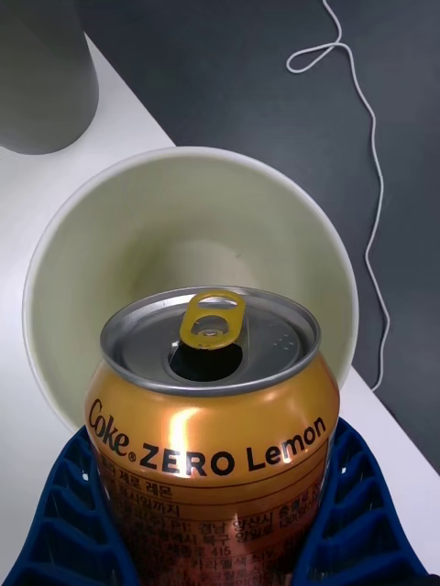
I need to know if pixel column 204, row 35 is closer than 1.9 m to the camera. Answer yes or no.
yes
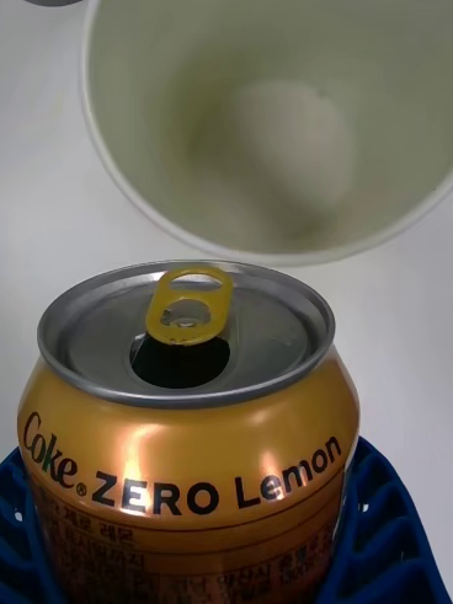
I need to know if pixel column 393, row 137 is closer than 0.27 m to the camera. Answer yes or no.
no
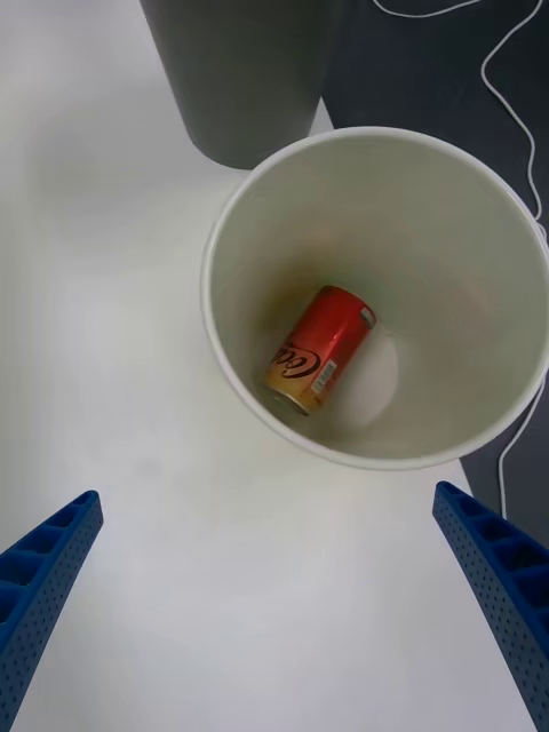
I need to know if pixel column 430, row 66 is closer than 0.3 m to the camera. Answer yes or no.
no
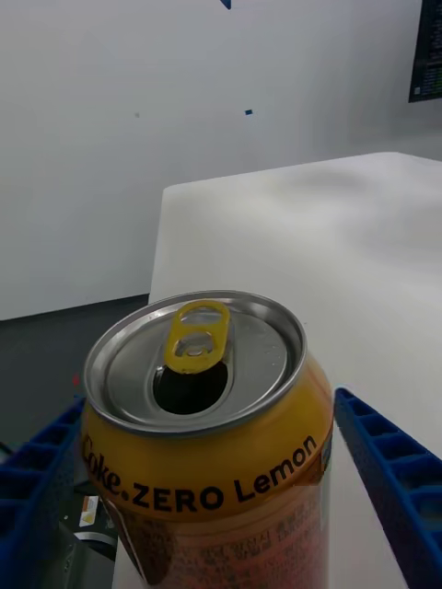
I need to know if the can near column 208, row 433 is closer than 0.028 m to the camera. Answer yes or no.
no
